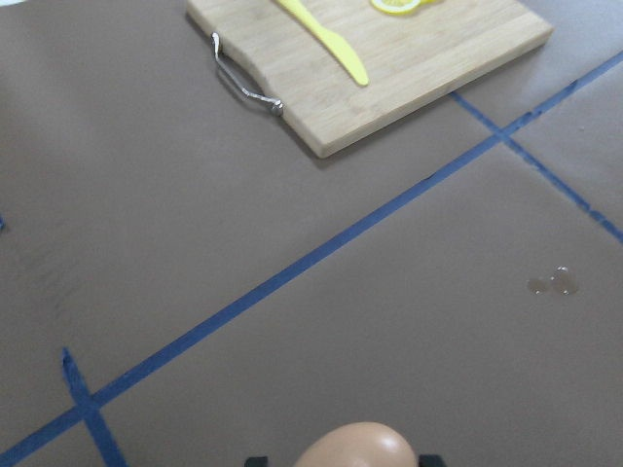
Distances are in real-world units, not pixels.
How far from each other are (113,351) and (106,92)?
0.23m

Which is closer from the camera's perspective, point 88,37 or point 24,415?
point 24,415

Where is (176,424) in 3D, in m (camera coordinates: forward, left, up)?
(0.271, 0.081, -0.113)

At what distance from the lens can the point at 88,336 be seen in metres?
0.29

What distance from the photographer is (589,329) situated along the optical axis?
33.5 cm

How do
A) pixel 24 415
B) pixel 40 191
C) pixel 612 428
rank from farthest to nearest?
pixel 40 191 → pixel 612 428 → pixel 24 415

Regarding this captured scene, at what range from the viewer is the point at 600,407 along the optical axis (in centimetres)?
30.4

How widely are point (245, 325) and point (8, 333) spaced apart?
15.0 cm

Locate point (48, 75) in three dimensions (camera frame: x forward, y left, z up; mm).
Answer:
(402, 235, 144)

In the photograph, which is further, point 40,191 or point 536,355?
point 40,191

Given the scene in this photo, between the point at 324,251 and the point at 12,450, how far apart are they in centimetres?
22.8

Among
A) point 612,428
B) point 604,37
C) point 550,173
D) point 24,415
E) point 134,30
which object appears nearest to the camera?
point 24,415

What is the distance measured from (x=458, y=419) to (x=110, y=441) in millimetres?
213

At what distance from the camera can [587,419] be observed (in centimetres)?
29.9

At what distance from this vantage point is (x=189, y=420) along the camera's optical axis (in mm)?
273

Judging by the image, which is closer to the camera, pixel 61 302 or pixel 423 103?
pixel 61 302

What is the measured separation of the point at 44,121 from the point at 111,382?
0.23 m

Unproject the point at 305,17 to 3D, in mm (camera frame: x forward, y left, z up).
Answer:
(460, 7, 222)

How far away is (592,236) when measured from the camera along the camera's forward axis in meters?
0.38

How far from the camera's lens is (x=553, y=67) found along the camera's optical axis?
0.50m

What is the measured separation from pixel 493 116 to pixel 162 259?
1.104ft

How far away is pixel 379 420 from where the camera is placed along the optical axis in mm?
285

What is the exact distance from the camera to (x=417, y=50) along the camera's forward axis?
1.494 feet
